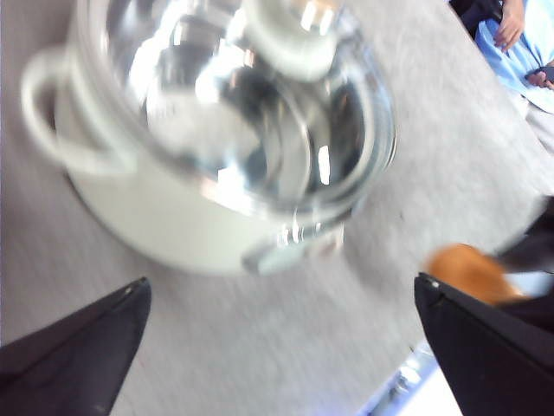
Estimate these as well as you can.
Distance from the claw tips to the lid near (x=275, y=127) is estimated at 292 mm.
